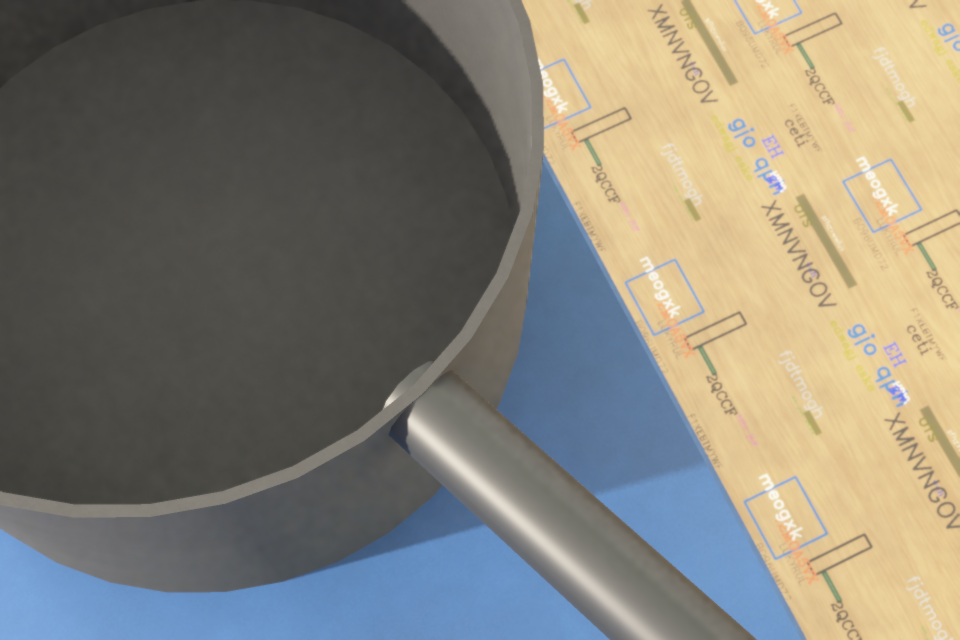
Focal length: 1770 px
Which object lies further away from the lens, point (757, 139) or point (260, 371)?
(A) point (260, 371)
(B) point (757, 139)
B
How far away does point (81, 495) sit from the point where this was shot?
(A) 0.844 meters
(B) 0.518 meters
B
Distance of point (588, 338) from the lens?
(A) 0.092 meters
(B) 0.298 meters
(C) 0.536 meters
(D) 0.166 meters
C
